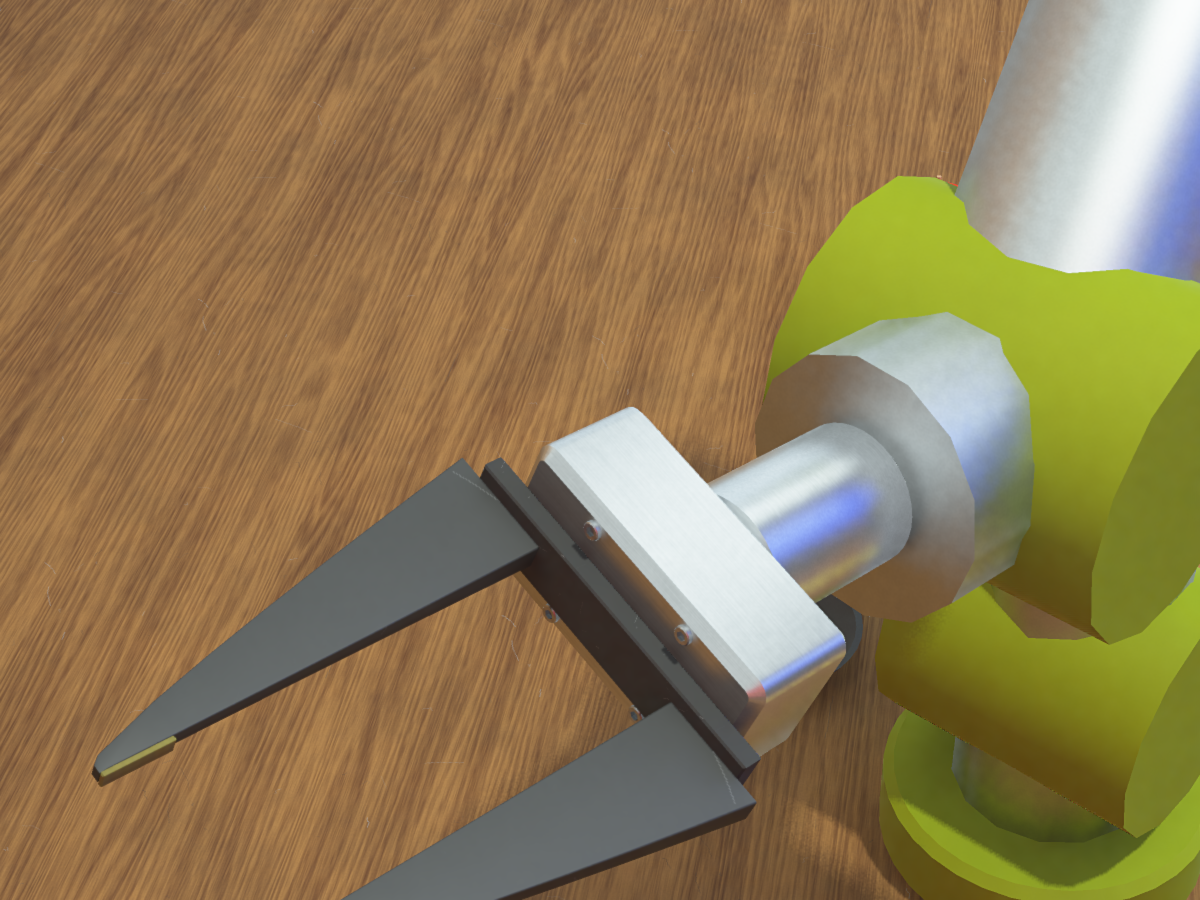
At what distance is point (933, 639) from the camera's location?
0.794 metres

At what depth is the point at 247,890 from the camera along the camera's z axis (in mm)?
861

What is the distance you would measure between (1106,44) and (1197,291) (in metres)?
0.073

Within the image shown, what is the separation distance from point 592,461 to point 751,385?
0.611 metres

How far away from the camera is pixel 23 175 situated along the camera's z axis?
1299 millimetres

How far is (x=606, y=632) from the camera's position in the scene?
0.509m

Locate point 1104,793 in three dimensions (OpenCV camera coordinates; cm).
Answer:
(18.1, 12.3, 76.7)

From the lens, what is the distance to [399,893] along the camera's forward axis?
0.448m

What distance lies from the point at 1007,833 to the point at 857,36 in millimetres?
723

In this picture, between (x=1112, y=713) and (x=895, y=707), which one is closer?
(x=1112, y=713)

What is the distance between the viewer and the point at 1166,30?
0.580 metres

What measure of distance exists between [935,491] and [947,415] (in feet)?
0.068

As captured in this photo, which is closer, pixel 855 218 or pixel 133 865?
pixel 855 218

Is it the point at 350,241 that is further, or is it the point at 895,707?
the point at 350,241

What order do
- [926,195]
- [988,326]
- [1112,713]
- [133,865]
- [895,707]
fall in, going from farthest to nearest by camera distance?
[895,707] > [133,865] > [1112,713] > [926,195] > [988,326]

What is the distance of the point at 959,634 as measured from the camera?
0.787 meters

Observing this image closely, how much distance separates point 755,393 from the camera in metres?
1.113

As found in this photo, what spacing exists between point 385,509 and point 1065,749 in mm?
397

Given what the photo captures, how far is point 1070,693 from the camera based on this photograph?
76.3 cm

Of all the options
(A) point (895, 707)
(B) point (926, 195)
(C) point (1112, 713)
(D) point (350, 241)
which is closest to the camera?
(B) point (926, 195)

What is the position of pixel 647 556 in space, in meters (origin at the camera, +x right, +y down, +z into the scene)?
(0.011, 0.025, 0.501)

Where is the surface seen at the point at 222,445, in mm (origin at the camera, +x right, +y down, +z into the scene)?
(-192, -2, 1088)

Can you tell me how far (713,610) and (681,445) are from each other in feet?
1.922
